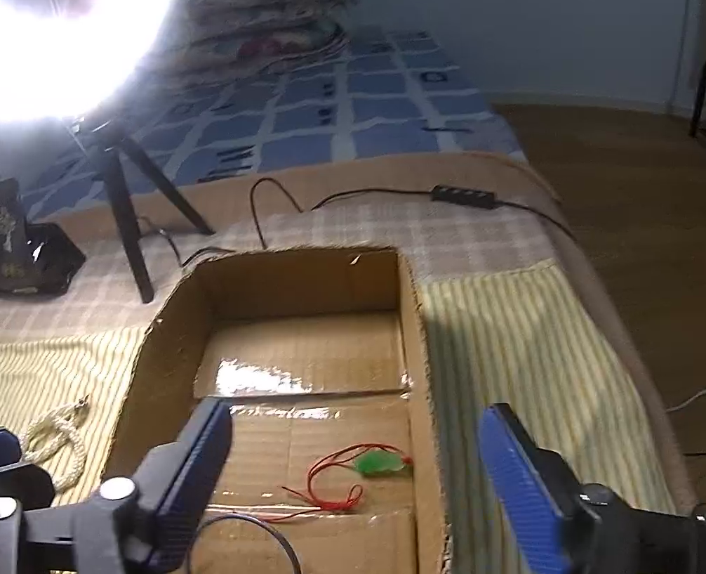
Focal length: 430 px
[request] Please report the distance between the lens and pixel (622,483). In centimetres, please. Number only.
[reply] 21.0
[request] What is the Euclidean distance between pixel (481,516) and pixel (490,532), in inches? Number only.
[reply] 0.5
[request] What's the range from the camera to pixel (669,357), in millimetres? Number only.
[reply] 654
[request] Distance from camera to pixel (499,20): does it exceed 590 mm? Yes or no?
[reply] yes
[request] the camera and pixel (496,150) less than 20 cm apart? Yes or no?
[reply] no
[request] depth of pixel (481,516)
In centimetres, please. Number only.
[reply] 21.7
